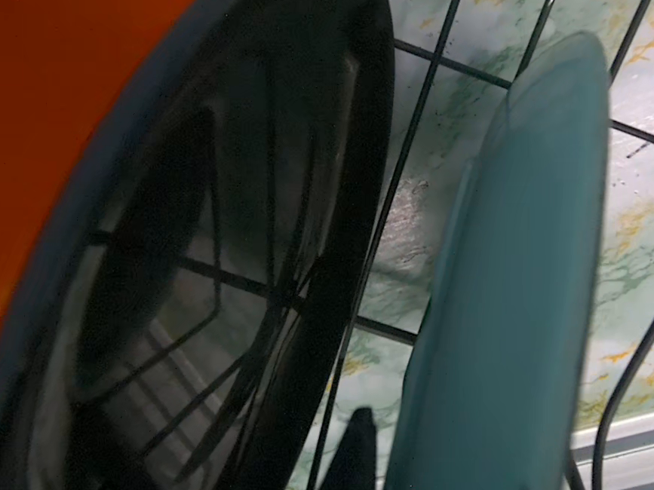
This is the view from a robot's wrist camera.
Check which of the surface at <395, 120> and the surface at <328, 406> is farther from the camera.
The surface at <328, 406>.

Check which of the surface at <412, 105> and the surface at <600, 404> is farther from the camera.
The surface at <600, 404>.

Check which of the surface at <449, 56> and the surface at <534, 454> is farther from the camera.
The surface at <449, 56>.

